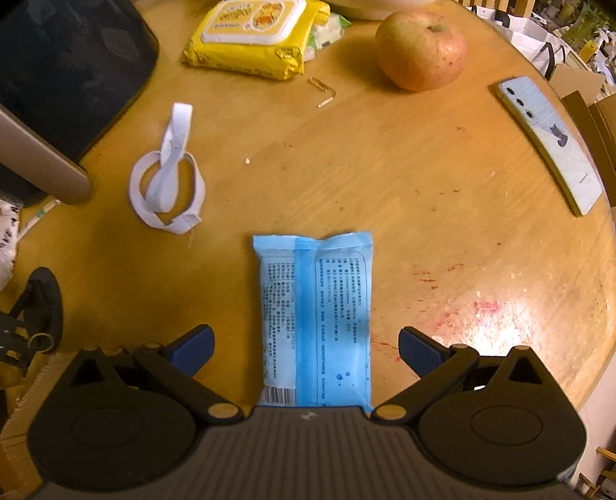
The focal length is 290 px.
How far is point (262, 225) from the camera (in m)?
0.199
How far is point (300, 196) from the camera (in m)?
0.201
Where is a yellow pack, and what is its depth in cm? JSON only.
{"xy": [257, 37], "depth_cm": 18.0}
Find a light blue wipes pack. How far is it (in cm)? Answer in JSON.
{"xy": [315, 284], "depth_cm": 17.0}
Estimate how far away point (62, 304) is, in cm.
20.1
